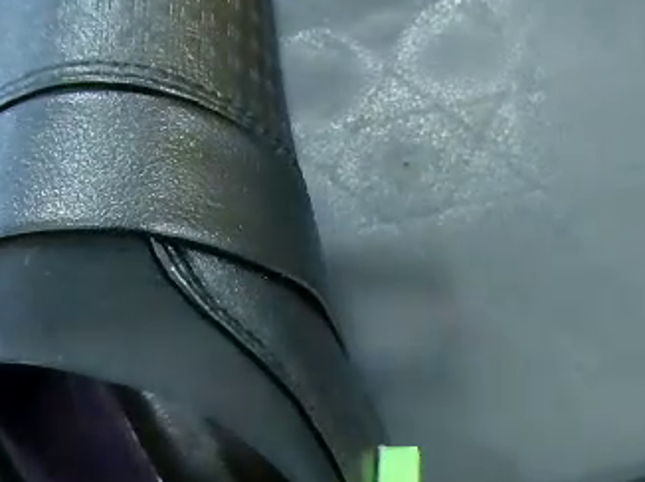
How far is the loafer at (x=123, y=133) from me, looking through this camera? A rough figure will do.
10 cm
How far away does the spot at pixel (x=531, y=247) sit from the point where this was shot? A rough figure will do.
22 cm
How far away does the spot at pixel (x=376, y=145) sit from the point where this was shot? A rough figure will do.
22 cm
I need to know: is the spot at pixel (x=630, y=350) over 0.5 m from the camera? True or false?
False
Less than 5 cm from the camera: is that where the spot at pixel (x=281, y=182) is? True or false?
False
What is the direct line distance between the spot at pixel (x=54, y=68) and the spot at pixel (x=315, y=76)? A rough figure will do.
13 cm
